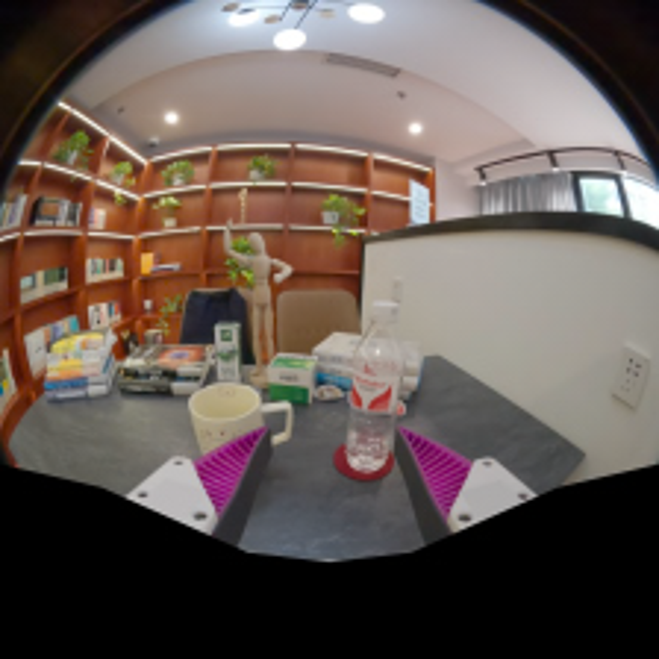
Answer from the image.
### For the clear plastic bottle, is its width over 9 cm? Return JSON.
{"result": false}

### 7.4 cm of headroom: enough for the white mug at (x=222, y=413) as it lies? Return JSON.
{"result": false}

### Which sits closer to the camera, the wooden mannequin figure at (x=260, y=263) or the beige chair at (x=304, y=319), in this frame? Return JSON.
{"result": "wooden mannequin figure"}

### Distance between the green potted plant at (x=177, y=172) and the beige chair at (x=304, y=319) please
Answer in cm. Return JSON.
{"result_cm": 215.9}

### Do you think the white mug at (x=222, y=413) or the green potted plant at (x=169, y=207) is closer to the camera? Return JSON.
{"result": "white mug"}

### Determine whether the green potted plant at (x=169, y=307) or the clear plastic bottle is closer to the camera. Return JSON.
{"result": "clear plastic bottle"}

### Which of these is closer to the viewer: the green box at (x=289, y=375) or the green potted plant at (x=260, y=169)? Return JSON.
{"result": "green box"}

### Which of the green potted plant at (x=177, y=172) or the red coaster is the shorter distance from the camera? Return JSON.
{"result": "red coaster"}

